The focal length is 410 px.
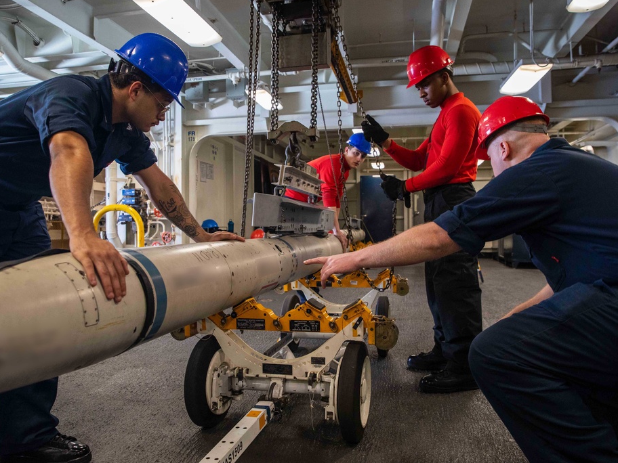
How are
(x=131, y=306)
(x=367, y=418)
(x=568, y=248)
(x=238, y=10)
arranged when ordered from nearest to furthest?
(x=131, y=306)
(x=568, y=248)
(x=367, y=418)
(x=238, y=10)

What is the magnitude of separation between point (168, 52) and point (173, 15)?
215 centimetres

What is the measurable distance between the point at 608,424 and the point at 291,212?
159 centimetres

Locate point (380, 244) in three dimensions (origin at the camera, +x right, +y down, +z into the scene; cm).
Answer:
(22, 4, 129)

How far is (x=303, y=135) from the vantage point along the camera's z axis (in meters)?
2.04

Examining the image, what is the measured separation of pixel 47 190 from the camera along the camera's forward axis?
1418 mm

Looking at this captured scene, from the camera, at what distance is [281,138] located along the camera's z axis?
2008 mm

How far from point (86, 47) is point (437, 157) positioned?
15.0ft

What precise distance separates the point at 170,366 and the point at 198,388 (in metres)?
1.06

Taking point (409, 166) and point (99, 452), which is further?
point (409, 166)

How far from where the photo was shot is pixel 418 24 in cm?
500

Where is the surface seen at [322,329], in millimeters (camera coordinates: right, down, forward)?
(56, 403, 1690)

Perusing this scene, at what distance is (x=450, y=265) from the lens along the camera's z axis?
226 cm

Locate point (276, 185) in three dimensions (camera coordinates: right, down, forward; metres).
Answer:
(-0.15, -0.22, 1.93)

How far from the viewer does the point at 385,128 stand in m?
7.40

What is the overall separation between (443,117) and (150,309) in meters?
1.97

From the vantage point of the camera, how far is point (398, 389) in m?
2.24

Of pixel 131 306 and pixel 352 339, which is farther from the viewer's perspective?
pixel 352 339

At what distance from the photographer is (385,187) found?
8.86 ft

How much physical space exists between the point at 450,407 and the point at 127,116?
193 cm

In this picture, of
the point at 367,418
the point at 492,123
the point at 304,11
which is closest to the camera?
the point at 492,123

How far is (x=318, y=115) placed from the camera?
6.28m

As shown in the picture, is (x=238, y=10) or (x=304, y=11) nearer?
(x=304, y=11)
